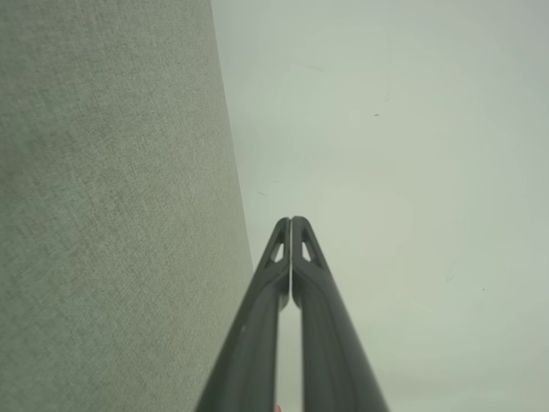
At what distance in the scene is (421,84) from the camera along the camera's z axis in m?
0.448

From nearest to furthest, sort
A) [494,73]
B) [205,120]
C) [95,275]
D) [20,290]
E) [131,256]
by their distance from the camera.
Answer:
[20,290] → [95,275] → [131,256] → [205,120] → [494,73]

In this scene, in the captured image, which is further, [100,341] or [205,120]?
[205,120]

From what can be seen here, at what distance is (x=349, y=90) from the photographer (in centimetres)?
47.1

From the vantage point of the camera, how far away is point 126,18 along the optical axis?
189mm

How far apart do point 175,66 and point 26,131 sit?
0.165 m

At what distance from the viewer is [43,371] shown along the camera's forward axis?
5.18 inches

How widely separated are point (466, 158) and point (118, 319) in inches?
21.95

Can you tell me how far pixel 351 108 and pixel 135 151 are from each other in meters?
0.387

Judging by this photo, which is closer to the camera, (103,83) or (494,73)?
(103,83)

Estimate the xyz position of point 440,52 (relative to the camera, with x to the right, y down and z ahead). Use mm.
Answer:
(262, -243, 428)

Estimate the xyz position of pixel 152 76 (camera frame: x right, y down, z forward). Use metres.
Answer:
(-0.093, -0.100, 0.220)

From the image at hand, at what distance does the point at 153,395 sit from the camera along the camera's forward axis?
21.3 cm

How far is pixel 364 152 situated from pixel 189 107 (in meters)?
0.329

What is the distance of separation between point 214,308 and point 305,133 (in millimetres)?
332

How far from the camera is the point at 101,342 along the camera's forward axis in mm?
165

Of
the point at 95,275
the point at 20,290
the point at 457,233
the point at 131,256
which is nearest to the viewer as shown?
the point at 20,290

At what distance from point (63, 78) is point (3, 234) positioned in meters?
0.081

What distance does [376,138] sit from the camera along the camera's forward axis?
490 millimetres

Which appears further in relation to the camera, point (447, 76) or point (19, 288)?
point (447, 76)

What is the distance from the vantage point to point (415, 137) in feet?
1.570

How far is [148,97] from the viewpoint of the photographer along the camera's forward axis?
214 mm

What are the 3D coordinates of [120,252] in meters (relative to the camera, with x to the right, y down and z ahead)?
(-0.098, 0.030, 0.181)
